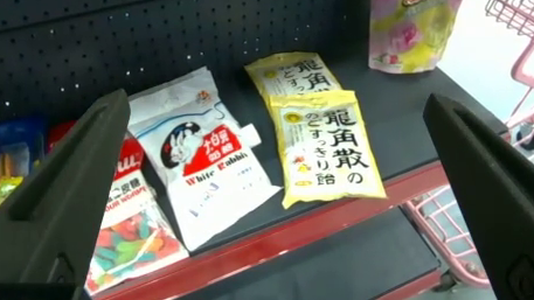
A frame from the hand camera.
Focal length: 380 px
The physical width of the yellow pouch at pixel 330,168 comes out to 12 centimetres.
